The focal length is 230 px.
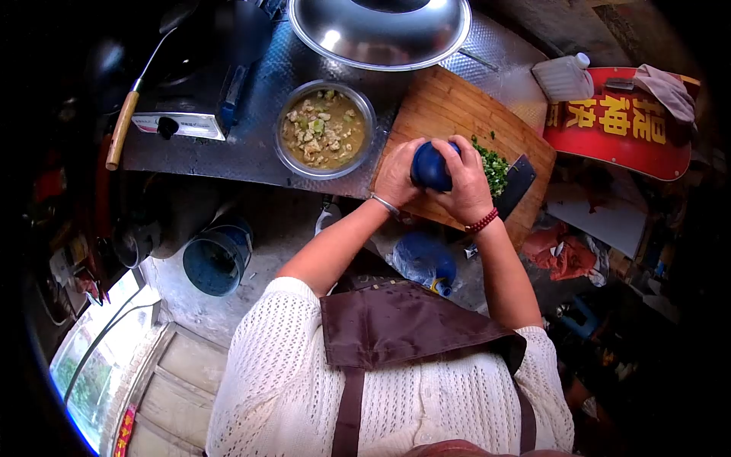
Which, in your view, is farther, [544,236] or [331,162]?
[544,236]

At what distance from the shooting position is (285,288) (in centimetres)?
26.4

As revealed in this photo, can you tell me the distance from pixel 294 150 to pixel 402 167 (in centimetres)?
20.1

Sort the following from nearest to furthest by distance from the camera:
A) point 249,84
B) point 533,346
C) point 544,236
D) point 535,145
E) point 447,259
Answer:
point 533,346 < point 249,84 < point 535,145 < point 447,259 < point 544,236

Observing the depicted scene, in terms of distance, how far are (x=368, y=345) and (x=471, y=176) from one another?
0.274 meters

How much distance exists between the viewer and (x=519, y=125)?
18.32 inches

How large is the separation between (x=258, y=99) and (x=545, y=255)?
1.695 metres

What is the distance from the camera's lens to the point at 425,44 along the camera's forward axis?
340 millimetres

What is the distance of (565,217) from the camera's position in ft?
3.798

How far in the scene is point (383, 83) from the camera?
400mm

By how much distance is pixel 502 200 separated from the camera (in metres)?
0.511

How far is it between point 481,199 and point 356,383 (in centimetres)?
30.3

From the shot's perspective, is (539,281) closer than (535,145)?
No

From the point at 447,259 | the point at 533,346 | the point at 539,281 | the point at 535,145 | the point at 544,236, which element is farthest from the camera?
the point at 539,281

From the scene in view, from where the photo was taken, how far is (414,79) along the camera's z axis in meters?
0.395

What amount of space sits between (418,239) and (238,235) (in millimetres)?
860

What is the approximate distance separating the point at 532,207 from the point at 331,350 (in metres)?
0.614

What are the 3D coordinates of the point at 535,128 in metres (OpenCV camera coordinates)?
(0.428, -0.282, 0.484)

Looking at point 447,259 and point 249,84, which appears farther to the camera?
point 447,259

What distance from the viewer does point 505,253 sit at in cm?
32.2

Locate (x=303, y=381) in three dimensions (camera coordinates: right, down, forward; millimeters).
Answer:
(-68, 135, 171)

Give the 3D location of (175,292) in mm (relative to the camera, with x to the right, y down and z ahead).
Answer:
(-1462, 440, 1154)

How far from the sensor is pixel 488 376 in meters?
0.191
